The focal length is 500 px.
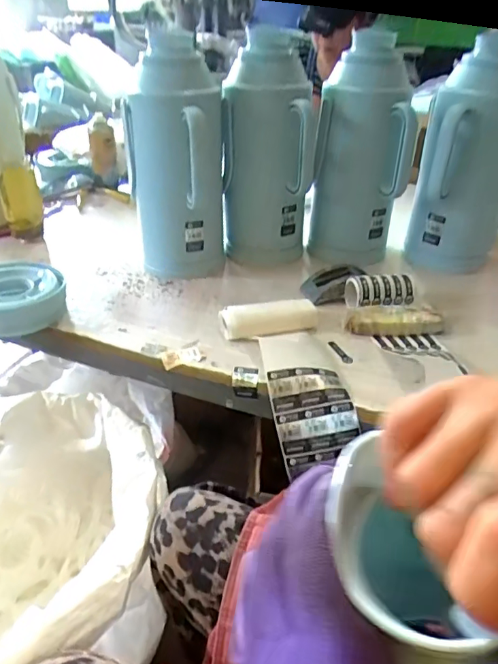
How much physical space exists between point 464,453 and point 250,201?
0.780 m

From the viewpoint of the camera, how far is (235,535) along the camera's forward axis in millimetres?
499

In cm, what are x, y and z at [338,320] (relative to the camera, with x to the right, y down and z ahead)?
(13.6, -1.7, 75.8)

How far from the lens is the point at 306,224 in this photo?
124.3 centimetres

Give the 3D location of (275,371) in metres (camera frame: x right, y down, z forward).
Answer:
(0.034, 0.050, 0.633)

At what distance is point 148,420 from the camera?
1.019 meters

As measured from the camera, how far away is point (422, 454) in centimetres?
18.4

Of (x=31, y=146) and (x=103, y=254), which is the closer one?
(x=103, y=254)

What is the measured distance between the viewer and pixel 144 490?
586 mm

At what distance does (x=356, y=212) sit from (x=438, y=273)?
0.286m

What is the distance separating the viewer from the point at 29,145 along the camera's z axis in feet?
7.473

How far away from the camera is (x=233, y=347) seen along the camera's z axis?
699mm

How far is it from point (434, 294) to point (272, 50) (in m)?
0.458

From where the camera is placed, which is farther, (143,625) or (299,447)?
(299,447)

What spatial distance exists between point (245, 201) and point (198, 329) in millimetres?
302

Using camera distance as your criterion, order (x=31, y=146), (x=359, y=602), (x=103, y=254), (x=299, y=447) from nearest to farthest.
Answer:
(x=359, y=602)
(x=299, y=447)
(x=103, y=254)
(x=31, y=146)

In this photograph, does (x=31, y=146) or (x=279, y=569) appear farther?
(x=31, y=146)

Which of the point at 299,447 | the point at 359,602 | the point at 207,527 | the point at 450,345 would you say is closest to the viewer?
the point at 359,602

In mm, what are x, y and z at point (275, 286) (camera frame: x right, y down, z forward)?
(44, -76, 839)

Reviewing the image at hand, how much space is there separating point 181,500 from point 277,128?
57.2 cm

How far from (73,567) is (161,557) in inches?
7.66

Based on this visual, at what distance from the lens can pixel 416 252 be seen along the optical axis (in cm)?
92.1

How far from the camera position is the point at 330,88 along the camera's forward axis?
82.1cm
